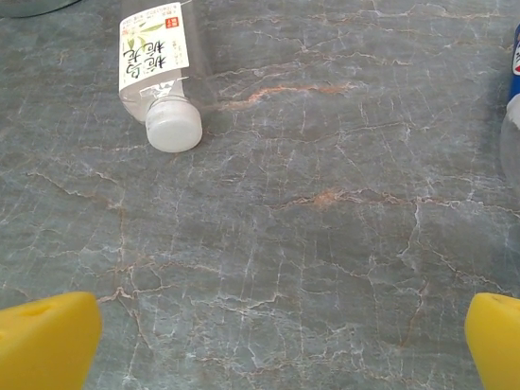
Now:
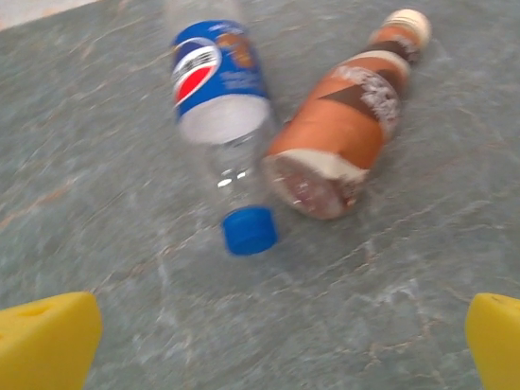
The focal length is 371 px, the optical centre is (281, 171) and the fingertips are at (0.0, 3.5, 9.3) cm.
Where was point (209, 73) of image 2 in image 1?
out of view
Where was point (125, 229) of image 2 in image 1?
[390, 157]
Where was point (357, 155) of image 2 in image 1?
out of view
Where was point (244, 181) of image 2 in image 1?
out of view
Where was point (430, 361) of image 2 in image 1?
out of view
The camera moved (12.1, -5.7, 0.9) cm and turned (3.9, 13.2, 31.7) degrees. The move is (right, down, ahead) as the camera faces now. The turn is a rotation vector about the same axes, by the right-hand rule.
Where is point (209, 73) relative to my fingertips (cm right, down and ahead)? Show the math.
Same point in image 1: out of view, so can't triangulate
Depth by eye ≈ 24.4 cm
Right of the camera = (x - centre x) × depth / focal length = (209 - 281) × 24.4 / 371 = -4.7 cm
Down from the camera = (y - centre y) × depth / focal length = (73 - 171) × 24.4 / 371 = -6.4 cm
From the fingertips = (right, down, depth) - fingertips = (-4.7, -6.4, 24.4) - (0.0, 3.5, 9.3) = (-4.7, -9.9, 15.1) cm
If I closed now, would that point be between the fingertips? no
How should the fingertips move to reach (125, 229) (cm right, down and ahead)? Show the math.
Same point in image 1: (390, 157)
Lens distortion: small
With the camera's turn undone = (390, 157) rotated by (-3.9, -13.2, -31.7) degrees = (290, 151)
Shift in x = 290 - 125 = 165 px
Pixels from centre = 290 - 281 = 9 px
Depth = (focal length × move right - pixels from centre × move ahead) / shift = (371 × 12.1 - 9 × 0.9) / 165 = (4489.1 - 8.1) / 165 = 4481 / 165 = 27.2 cm
Right of the camera ≈ -11.6 cm
Down from the camera ≈ 4.3 cm
From the fingertips = (right, down, depth) - fingertips = (-11.6, 4.3, 27.2) - (0.0, 3.5, 9.3) = (-11.6, 0.8, 17.9) cm
If I closed now, would that point be between the fingertips? no
